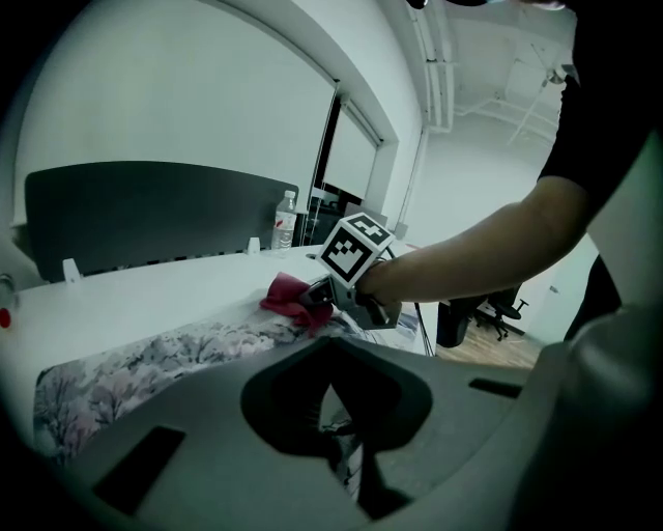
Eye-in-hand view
closest between the surface at (x=386, y=197) and the surface at (x=320, y=268) = The surface at (x=320, y=268)
the surface at (x=435, y=241) distance from the surface at (x=309, y=328) = 107.8 inches
distance from camera to the surface at (x=435, y=241) = 90.4 inches
front-most of the surface at (x=309, y=328), the surface at (x=365, y=291) = The surface at (x=365, y=291)
dist the surface at (x=320, y=268) to the surface at (x=386, y=197) = 52.9 inches
depth to the surface at (x=250, y=248) = 19.1 inches
est. distance the surface at (x=365, y=291) to the surface at (x=250, y=289) = 9.9 inches
